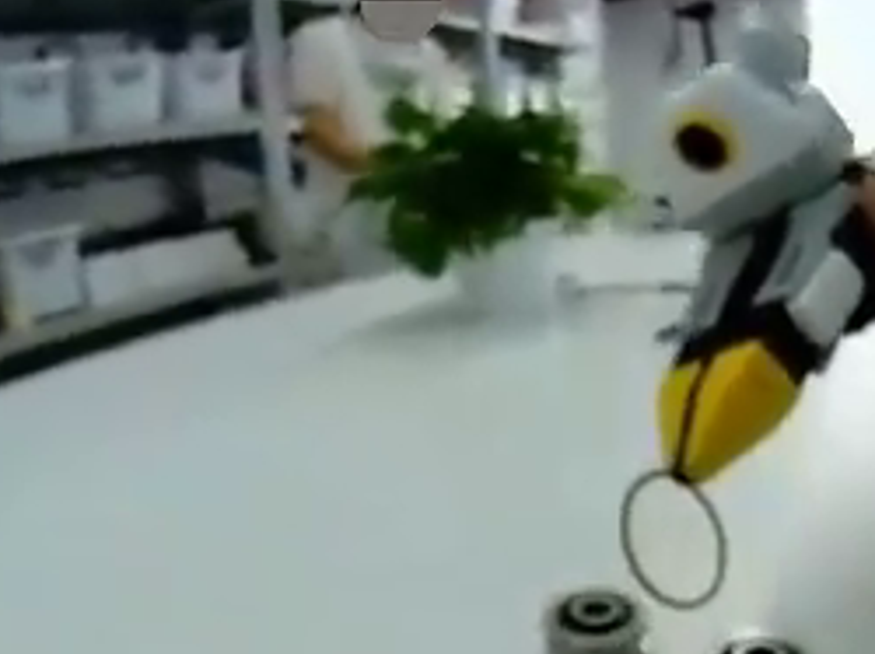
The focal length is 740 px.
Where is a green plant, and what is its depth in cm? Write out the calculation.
Pixel: (463, 180)
Endpoints: (377, 202), (574, 130)
Size in the image = sqrt((574 - 377)^2 + (202 - 130)^2) = 210 px
Real size: about 26.8 cm
Distance = focal length * real size / size in the image = 740 * 26.8 / 210 = 94.4 cm
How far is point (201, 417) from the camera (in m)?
0.654
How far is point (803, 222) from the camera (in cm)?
27.1
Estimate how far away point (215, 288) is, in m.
2.468
